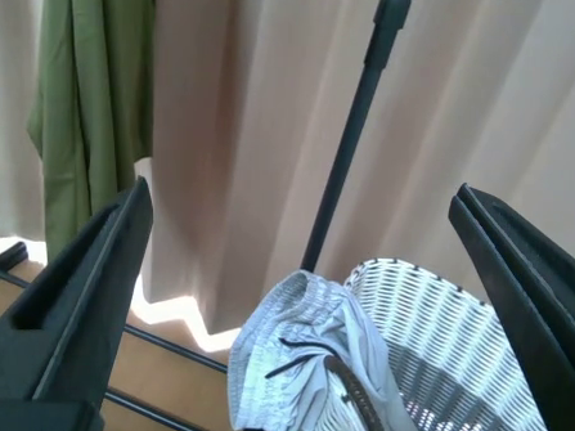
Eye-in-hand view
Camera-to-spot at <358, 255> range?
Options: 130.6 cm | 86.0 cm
86.0 cm
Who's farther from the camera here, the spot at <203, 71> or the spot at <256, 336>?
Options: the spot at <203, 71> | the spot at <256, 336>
the spot at <203, 71>
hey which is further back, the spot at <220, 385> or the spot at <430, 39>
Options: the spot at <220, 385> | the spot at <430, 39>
the spot at <220, 385>
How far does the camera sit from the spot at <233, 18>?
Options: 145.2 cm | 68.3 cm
68.3 cm
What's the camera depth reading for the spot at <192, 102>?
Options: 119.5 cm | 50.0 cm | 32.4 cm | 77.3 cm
77.3 cm
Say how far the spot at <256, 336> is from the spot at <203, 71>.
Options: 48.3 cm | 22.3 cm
48.3 cm
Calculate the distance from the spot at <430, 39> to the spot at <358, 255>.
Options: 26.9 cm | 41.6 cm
41.6 cm
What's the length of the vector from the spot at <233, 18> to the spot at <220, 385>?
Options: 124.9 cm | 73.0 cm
73.0 cm
